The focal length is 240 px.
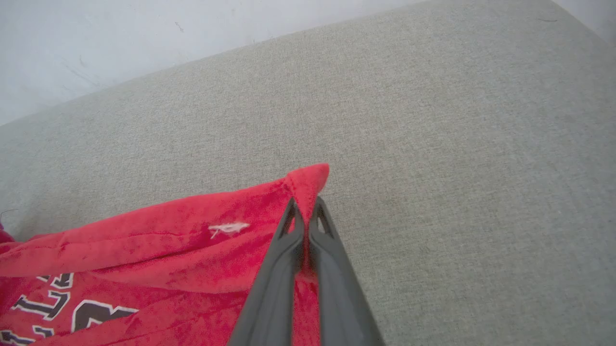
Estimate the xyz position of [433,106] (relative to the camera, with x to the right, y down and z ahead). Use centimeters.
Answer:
(11.9, -6.1, 22.0)

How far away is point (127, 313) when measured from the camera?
177 mm

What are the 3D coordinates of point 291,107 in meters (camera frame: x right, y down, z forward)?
(-0.015, -0.068, 0.250)

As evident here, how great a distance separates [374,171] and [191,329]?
0.587 ft

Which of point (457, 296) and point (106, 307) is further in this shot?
point (106, 307)

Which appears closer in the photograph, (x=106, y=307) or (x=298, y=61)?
(x=106, y=307)

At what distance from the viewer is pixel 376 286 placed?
0.16m

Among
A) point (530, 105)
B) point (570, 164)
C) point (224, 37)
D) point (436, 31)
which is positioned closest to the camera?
point (570, 164)

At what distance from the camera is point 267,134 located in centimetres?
23.6

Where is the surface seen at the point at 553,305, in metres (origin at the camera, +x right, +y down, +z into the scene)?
(0.157, 0.085, 0.140)

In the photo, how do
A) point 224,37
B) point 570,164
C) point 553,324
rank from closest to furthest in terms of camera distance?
point 553,324
point 570,164
point 224,37

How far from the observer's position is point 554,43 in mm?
241

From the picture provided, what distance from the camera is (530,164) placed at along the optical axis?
180mm

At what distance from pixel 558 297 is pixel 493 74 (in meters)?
0.20

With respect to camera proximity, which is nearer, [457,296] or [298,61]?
[457,296]

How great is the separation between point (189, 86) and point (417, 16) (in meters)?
0.32

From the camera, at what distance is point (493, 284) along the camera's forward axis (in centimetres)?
15.1

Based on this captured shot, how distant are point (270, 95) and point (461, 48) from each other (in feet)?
0.72

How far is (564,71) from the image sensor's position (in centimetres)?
22.0

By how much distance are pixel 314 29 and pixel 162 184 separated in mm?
280

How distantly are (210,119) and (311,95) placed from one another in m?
0.12

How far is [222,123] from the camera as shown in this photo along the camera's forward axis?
25.7 centimetres

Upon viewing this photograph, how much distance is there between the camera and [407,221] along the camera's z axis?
175mm
